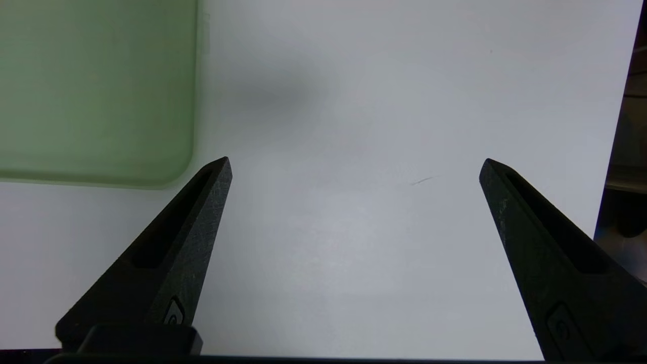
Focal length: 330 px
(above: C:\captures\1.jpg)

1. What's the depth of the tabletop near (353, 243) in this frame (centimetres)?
30.1
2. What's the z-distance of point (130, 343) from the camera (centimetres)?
5.4
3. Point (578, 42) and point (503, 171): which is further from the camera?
point (578, 42)
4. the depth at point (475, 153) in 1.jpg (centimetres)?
30.7
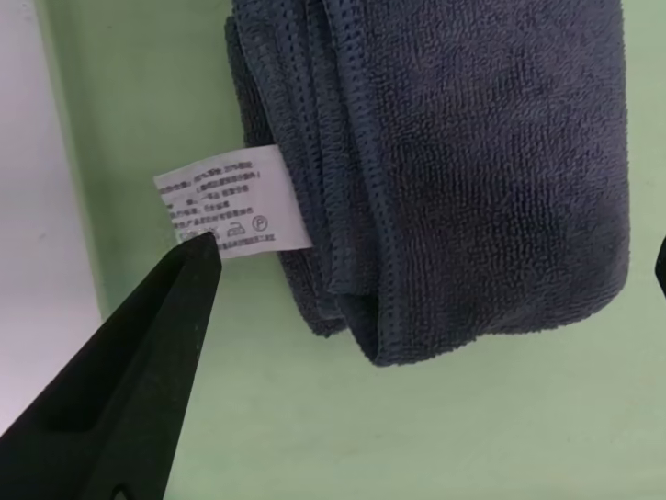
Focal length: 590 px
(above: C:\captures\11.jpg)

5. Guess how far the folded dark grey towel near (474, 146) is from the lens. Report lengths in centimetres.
12.9
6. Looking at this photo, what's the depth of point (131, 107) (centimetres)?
17.3
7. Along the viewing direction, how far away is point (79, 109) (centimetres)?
17.6
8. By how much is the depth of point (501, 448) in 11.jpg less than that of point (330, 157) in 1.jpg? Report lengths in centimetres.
9.9
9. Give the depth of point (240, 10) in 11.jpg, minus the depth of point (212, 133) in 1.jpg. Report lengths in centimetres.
-13.9
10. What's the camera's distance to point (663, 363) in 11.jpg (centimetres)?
17.8
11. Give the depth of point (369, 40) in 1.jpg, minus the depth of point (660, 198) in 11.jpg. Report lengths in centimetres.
11.2
